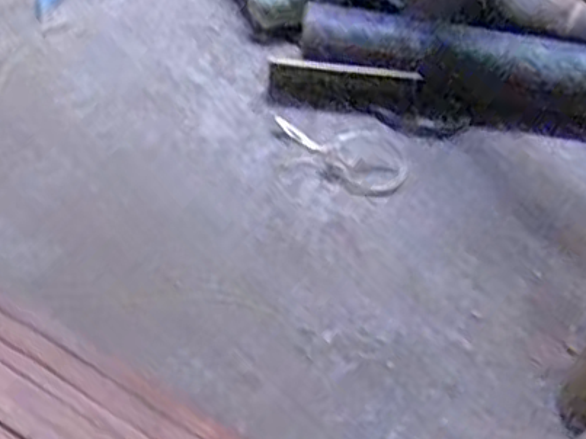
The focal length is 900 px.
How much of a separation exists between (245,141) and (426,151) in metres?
0.180

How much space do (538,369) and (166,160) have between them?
1.297ft

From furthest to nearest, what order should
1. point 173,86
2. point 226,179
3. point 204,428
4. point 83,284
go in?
1. point 173,86
2. point 226,179
3. point 83,284
4. point 204,428

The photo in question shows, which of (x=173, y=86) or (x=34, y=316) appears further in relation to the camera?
(x=173, y=86)

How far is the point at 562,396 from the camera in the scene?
0.718m

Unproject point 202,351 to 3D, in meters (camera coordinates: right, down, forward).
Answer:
(-0.072, 0.106, 0.717)

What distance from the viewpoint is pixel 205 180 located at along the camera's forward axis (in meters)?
0.852

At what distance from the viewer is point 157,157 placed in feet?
2.872

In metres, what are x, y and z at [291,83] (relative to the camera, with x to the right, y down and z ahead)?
(-0.002, -0.141, 0.931)

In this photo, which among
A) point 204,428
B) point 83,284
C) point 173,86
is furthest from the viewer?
point 173,86

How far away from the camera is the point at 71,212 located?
813mm

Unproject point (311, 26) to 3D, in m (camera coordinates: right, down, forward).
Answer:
(0.019, -0.196, 0.916)

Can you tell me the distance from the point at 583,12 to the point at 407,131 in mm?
257

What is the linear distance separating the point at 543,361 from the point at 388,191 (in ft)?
0.700

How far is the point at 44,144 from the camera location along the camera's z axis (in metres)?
0.872

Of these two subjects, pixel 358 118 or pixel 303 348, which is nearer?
pixel 303 348

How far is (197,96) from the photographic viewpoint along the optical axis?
93.4cm

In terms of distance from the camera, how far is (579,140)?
927mm

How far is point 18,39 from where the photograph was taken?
3.168ft

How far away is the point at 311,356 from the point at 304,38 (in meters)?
0.358

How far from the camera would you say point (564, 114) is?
0.926 metres

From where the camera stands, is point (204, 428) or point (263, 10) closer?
point (204, 428)

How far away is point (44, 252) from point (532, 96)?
0.507m
